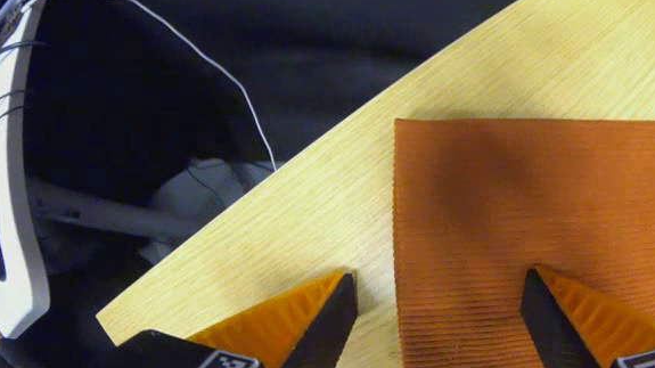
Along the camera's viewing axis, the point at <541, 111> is 5.4 in out.
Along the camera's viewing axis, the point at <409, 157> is 6.0 in out.
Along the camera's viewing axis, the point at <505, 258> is 5.2 in out.
